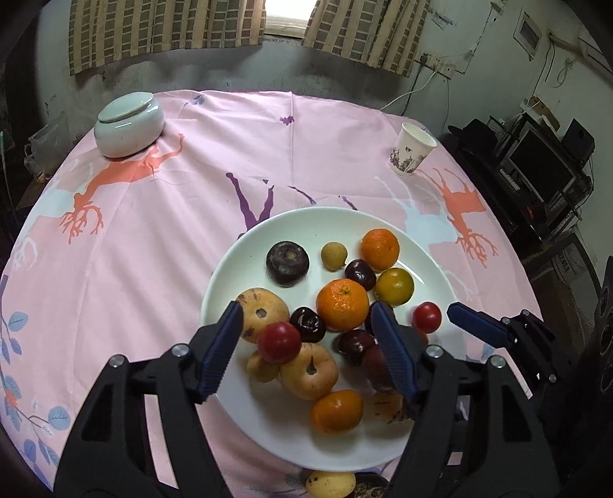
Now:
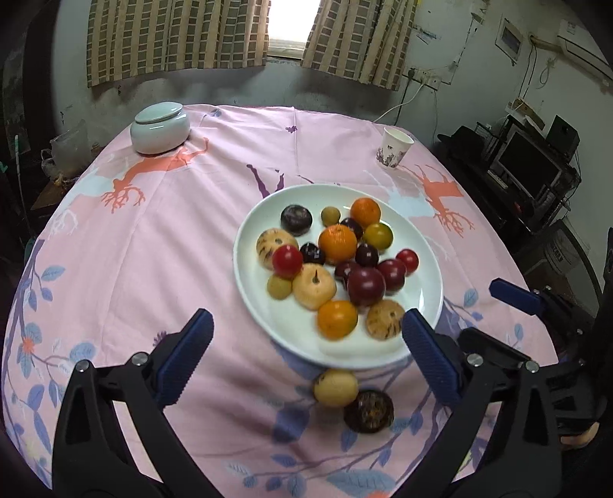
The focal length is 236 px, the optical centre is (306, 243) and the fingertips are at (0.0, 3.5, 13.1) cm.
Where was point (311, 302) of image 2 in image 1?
[306, 394]
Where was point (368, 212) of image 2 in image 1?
[384, 251]
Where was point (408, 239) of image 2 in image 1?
[428, 280]
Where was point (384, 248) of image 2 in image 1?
[401, 304]
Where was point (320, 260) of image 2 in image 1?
[318, 334]
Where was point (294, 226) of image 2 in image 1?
[283, 277]
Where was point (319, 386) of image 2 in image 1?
[311, 486]
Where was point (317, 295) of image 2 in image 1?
[313, 389]
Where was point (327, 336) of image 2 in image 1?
[324, 432]
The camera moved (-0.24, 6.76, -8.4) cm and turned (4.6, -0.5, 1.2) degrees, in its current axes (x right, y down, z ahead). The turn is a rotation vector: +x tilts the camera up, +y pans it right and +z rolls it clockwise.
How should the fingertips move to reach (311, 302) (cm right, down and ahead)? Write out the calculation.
In image 1: (306, 394)
Lens distortion: too large to triangulate
Estimated depth ~ 22.6 cm
Right of the camera ~ 0.5 cm
Down from the camera ~ 5.8 cm
Offset = (right, down, depth) - fingertips = (0.5, 5.8, 22.6) - (0.0, 3.5, 13.1) = (0.5, 2.3, 9.5) cm
Between the fingers? no
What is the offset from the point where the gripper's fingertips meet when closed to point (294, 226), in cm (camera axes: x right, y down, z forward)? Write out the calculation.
In image 1: (283, 277)
Lens distortion: small
Corrected for the turn = (283, 277) rotated by (-4.6, 0.5, -1.2) degrees = (286, 297)
Shift in y = 297 - 226 = 71 px
Pixels from centre = 297 - 243 = 54 px
Depth = (focal length * move down - pixels from centre * move ahead) / shift = (236 * 6.76 - 54 * (-8.4)) / 71 = (1595.36 - (-453.6)) / 71 = 2048.96 / 71 = 28.9 cm
Right of the camera = (x - centre x) * depth / focal length = (294 - 306) * 28.9 / 236 = -1.5 cm
Down from the camera = (y - centre y) * depth / focal length = (226 - 243) * 28.9 / 236 = -2.1 cm
Offset = (right, down, depth) - fingertips = (-1.5, -2.1, 28.9) - (0.0, 3.5, 13.1) = (-1.5, -5.6, 15.8) cm
Between the fingers? no
